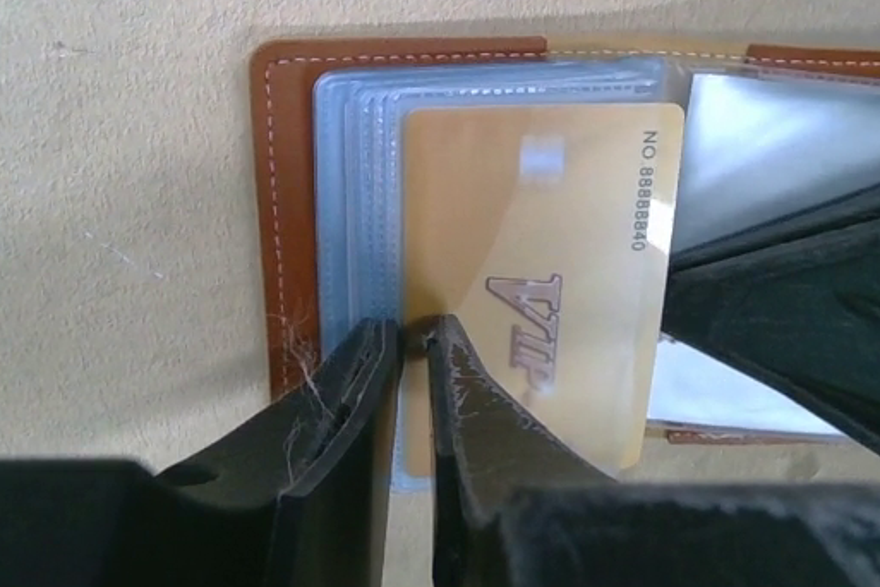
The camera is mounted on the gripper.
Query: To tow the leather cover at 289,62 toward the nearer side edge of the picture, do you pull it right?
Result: no
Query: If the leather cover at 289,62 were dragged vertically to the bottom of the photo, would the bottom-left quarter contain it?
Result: yes
